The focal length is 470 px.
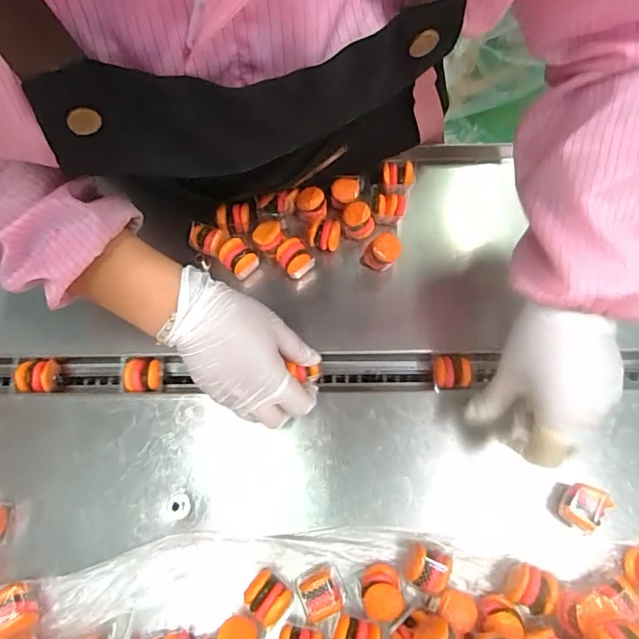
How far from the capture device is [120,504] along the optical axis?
15.81 inches

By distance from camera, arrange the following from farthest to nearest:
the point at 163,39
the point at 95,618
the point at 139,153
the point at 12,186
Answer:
1. the point at 95,618
2. the point at 12,186
3. the point at 139,153
4. the point at 163,39

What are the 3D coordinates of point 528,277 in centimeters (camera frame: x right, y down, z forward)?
(14.5, -2.9, 32.5)

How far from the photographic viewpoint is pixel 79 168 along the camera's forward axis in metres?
0.272

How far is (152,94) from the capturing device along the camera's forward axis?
0.741 feet

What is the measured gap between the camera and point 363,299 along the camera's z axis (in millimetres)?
456

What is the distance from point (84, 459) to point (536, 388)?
37.5 cm

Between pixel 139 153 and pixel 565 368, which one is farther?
pixel 565 368

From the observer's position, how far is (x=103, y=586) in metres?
0.374

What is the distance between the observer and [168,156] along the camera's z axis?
274mm

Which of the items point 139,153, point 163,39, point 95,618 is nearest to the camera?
point 163,39

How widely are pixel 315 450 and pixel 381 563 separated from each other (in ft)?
0.334

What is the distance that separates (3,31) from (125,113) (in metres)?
0.059

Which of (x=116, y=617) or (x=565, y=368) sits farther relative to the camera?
(x=116, y=617)

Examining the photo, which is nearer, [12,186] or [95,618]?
[12,186]

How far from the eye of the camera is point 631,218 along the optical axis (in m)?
0.301

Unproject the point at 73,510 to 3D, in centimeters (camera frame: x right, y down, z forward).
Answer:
(-20.9, 16.2, 39.8)

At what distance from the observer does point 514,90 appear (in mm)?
1324

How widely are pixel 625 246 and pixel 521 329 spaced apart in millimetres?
82

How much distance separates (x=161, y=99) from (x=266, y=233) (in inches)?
8.94

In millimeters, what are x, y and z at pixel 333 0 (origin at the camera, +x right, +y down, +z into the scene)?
(6, -134, 196)

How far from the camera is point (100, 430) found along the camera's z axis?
0.421m

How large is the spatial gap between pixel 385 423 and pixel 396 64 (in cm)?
28.6
